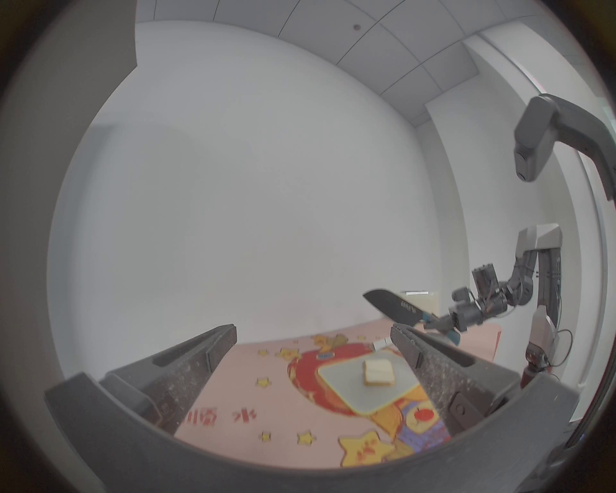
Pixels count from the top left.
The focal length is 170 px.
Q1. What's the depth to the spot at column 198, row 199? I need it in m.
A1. The camera is 0.510 m from the spot at column 198, row 199.

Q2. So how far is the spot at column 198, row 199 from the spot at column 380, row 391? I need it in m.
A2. Roughly 0.757 m.

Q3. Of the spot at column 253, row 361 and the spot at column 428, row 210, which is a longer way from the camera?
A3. The farther one is the spot at column 428, row 210.

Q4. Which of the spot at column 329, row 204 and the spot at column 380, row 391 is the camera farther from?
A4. That's the spot at column 329, row 204.

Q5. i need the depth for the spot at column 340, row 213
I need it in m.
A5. I'd estimate 0.818 m.

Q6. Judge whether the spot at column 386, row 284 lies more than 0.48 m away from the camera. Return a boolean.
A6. true

